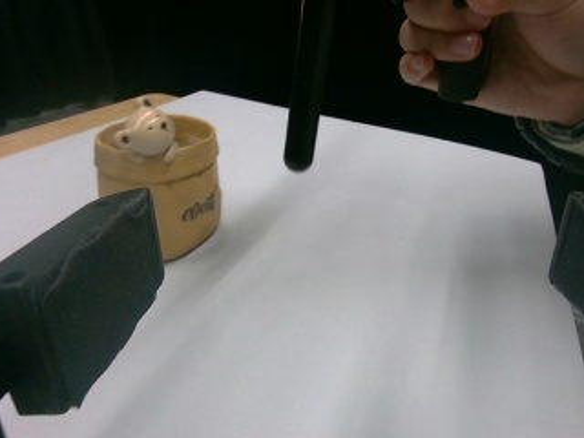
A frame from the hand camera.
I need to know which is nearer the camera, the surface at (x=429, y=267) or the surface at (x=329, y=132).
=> surface at (x=429, y=267)
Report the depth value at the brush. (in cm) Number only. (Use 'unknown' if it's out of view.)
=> unknown
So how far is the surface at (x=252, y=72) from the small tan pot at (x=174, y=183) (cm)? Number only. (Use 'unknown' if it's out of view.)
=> 90
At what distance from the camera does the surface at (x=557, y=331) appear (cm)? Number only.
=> 24
